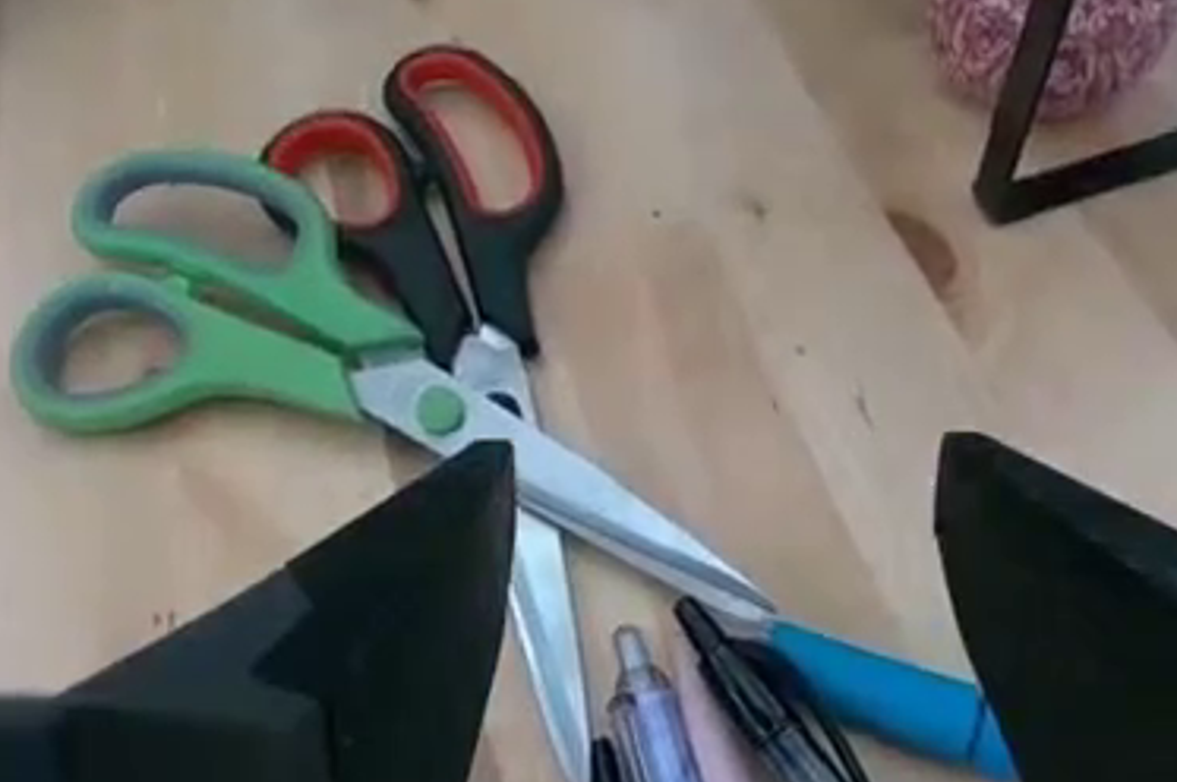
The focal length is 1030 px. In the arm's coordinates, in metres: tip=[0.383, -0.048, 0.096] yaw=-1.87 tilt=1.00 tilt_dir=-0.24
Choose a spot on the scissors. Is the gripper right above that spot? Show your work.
Scissors: pixel (478, 338)
Going straight down, the gripper lands at: (730, 716)
Error right in the picture ~ -0.053 m
Error up in the picture ~ 0.085 m
Picture right, in the arm's axes = (cos(yaw), sin(yaw)) = (cos(-1.87), sin(-1.87)) = (-0.295, -0.956)
Picture up, in the arm's axes = (-sin(yaw), cos(yaw)) = (0.956, -0.295)
Move = error right * picture right + error up * picture up = -0.053 * (-0.295, -0.956) + 0.085 * (0.956, -0.295) = (0.097, 0.026) m
New position = tip + move = (0.383, -0.048) + (0.097, 0.026) = (0.480, -0.022) m
Distance to move = sqrt(0.097**2 + 0.026**2) = 0.100 m
Lined up (within 0.02 m)? 0.100 >= 0.02, so no
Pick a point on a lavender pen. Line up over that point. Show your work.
Lavender pen: pixel (645, 717)
Going straight down, the gripper lands at: (730, 716)
Error right in the picture ~ -0.015 m
Error up in the picture ~ 0.001 m
Picture right, in the arm's axes = (cos(yaw), sin(yaw)) = (cos(-1.87), sin(-1.87)) = (-0.295, -0.956)
Picture up, in the arm's axes = (-sin(yaw), cos(yaw)) = (0.956, -0.295)
Move = error right * picture right + error up * picture up = -0.015 * (-0.295, -0.956) + 0.001 * (0.956, -0.295) = (0.005, 0.014) m
New position = tip + move = (0.383, -0.048) + (0.005, 0.014) = (0.388, -0.034) m
Distance to move = sqrt(0.005**2 + 0.014**2) = 0.015 m
Lined up before the move (within 0.02 m)? 0.015 < 0.02, so yes
